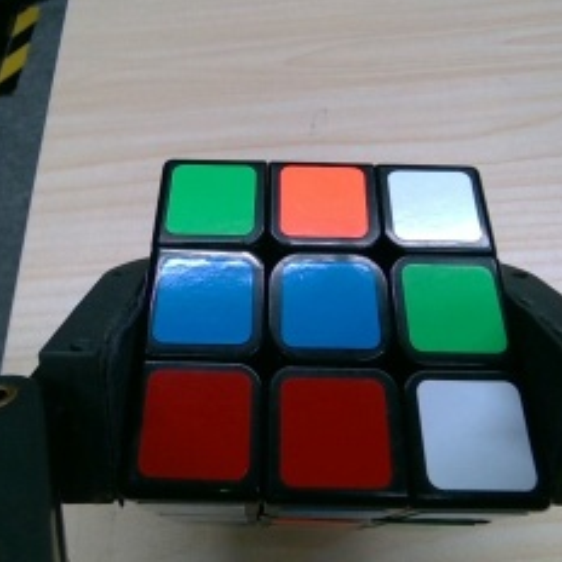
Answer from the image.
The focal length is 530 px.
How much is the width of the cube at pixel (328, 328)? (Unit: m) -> 0.016 m.
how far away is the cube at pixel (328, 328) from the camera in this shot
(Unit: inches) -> 3.1 in.
